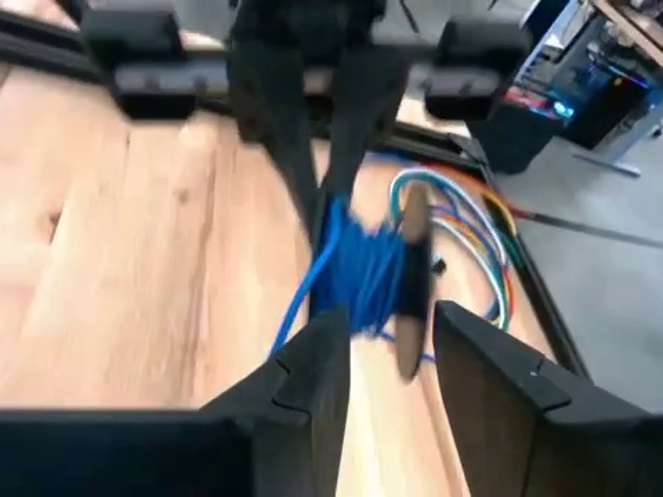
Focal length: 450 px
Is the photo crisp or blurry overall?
The photo is blurry, with soft edges on most of the objects.
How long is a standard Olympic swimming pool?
50 metres
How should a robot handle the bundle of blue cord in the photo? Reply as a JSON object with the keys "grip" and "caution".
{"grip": "hold the wound part gently but securely", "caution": "avoid pulling the loose strands so they don't unwind or snag"}
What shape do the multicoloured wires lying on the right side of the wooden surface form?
They form a loose, rounded loop.
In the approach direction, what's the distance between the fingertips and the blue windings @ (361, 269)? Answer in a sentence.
Only counting the approach direction, the blue windings @ (361, 269) is forward of the fingertip plane by 46 millimeters.
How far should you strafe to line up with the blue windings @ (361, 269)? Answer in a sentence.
Measured left/right from the fingertips, the blue windings @ (361, 269) sits 7 millimeters left.
